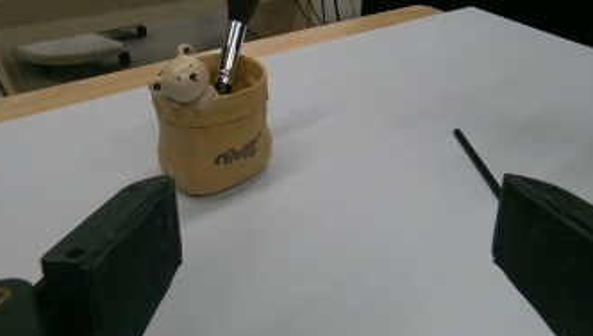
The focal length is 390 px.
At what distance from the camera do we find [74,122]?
355 mm

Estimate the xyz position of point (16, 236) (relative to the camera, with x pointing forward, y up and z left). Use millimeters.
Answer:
(251, -45, 182)

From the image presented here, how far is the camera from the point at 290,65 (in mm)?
457

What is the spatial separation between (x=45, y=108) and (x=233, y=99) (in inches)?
10.97

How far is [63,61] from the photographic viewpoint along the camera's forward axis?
5.470ft

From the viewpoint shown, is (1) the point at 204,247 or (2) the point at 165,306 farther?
(1) the point at 204,247

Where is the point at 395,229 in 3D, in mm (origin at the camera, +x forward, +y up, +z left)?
(263, -42, -67)

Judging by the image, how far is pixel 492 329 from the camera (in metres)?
0.207

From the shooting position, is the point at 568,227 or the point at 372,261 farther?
the point at 372,261

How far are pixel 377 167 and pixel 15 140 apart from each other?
1.013 feet

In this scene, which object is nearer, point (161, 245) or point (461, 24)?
point (161, 245)

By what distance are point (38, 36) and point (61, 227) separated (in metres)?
1.261

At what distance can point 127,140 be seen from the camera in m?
0.335

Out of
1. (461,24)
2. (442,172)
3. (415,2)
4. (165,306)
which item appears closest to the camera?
(165,306)

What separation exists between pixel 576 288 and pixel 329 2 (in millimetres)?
2115

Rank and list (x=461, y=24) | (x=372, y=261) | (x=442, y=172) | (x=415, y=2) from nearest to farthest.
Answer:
(x=372, y=261) < (x=442, y=172) < (x=461, y=24) < (x=415, y=2)

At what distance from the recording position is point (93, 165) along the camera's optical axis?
309 millimetres

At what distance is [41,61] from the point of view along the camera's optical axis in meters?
1.668

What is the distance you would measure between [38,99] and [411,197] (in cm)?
40.5

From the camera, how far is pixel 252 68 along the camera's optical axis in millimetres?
283

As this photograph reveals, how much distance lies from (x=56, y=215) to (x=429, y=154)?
0.290 metres

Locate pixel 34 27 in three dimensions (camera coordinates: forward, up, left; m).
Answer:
(1.210, 0.439, 0.819)

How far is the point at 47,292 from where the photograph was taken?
6.4cm
